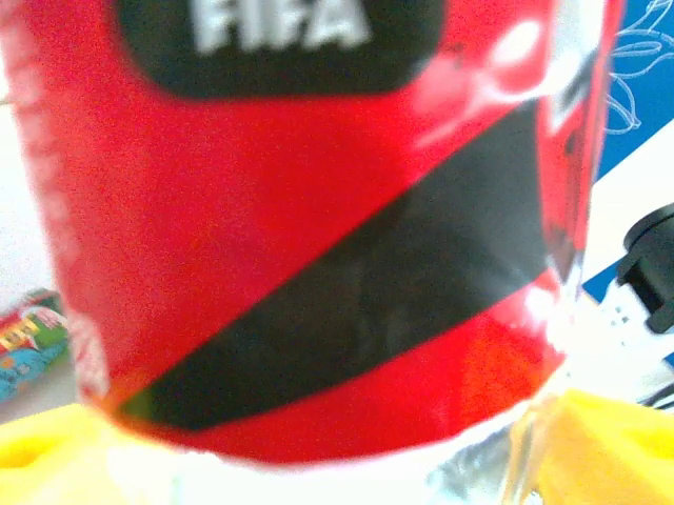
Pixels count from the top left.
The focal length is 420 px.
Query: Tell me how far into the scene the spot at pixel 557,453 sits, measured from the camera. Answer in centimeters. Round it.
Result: Somewhere near 8 centimeters.
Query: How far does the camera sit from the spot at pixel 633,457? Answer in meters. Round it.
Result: 0.06 meters from the camera.
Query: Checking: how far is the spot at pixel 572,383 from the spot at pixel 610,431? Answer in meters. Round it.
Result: Best guess: 0.42 meters.
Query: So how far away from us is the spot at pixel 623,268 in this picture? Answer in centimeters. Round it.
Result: It's roughly 34 centimeters from the lens.
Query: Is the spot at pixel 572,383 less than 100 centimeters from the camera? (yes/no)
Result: Yes
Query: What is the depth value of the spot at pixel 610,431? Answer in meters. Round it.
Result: I'd say 0.07 meters.
